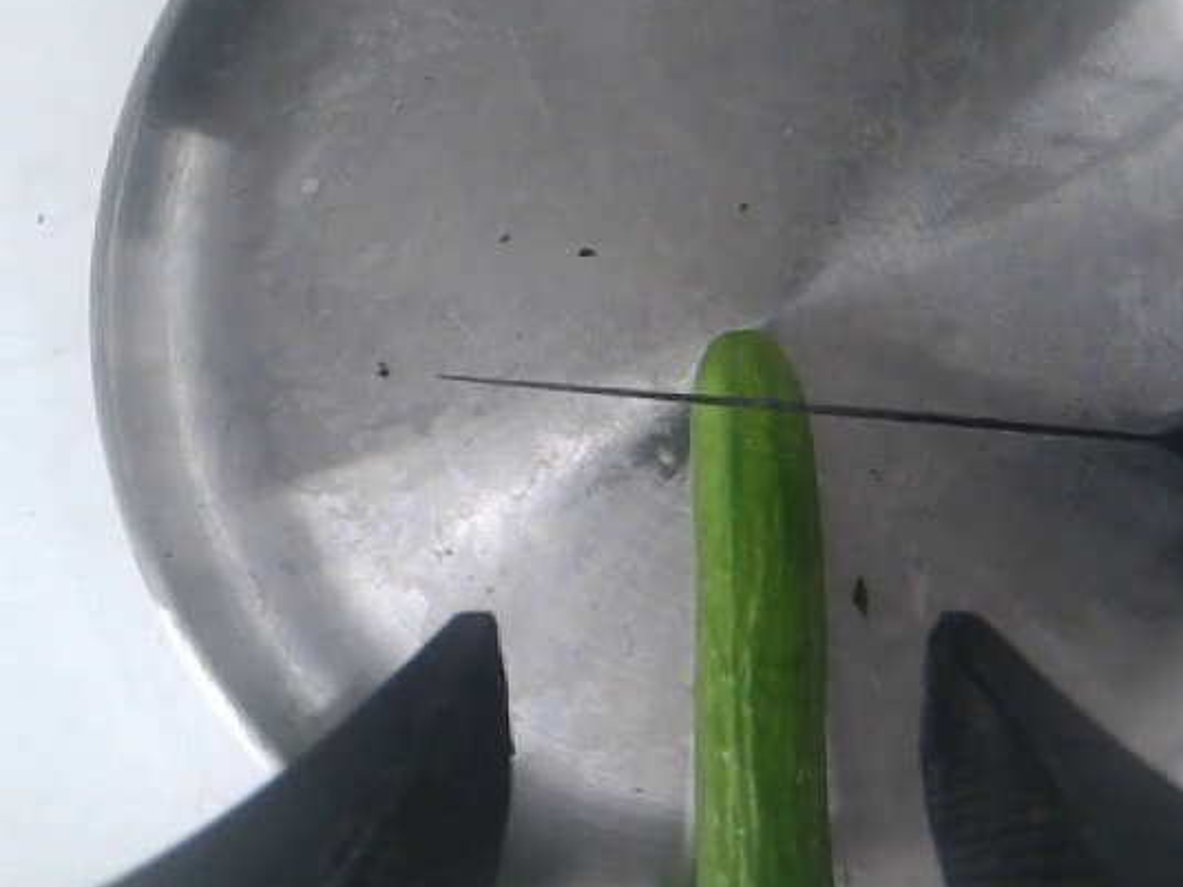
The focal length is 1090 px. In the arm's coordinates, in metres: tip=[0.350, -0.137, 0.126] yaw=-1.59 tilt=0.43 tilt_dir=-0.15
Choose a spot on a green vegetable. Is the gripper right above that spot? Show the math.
Green vegetable: pixel (763, 826)
Where the gripper would land: (688, 605)
Offset right in the picture ≈ 0.013 m
Offset up in the picture ≈ -0.035 m
Picture right, in the arm's axes = (cos(yaw), sin(yaw)) = (cos(-1.59), sin(-1.59)) = (-0.019, -1.000)
Picture up, in the arm's axes = (-sin(yaw), cos(yaw)) = (1.000, -0.019)
Move = offset right × picture right + offset up × picture up = 0.013 × (-0.019, -1.000) + (-0.035) × (1.000, -0.019) = (-0.035, -0.012) m
Goal = tip + move = (0.350, -0.137) + (-0.035, -0.012) = (0.315, -0.149) m
Distance to move = √((-0.035)² + (-0.012)²) = 0.037 m
Lined up (within 0.02 m)? 0.037 ≥ 0.02, so no
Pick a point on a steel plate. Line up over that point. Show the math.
Steel plate: pixel (1053, 173)
Where the gripper would land: (688, 605)
Offset right in the picture ≈ 0.078 m
Offset up in the picture ≈ 0.088 m
Picture right, in the arm's axes = (cos(yaw), sin(yaw)) = (cos(-1.59), sin(-1.59)) = (-0.019, -1.000)
Picture up, in the arm's axes = (-sin(yaw), cos(yaw)) = (1.000, -0.019)
Move = offset right × picture right + offset up × picture up = 0.078 × (-0.019, -1.000) + 0.088 × (1.000, -0.019) = (0.087, -0.080) m
Goal = tip + move = (0.350, -0.137) + (0.087, -0.080) = (0.437, -0.217) m
Distance to move = √(0.087² + (-0.080)²) = 0.118 m
Already lined up (within 0.02 m)? 0.118 ≥ 0.02, so no
